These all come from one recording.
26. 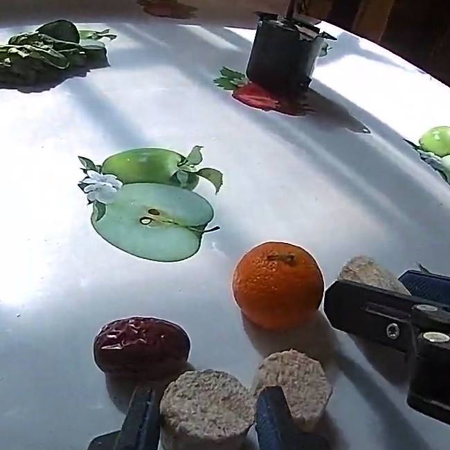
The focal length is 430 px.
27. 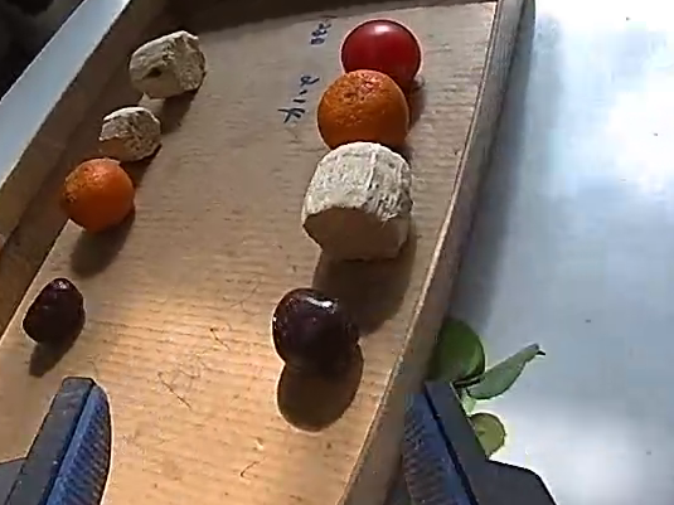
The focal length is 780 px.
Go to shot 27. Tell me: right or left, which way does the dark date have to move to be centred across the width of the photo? Right.
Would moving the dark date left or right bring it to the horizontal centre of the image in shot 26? Right.
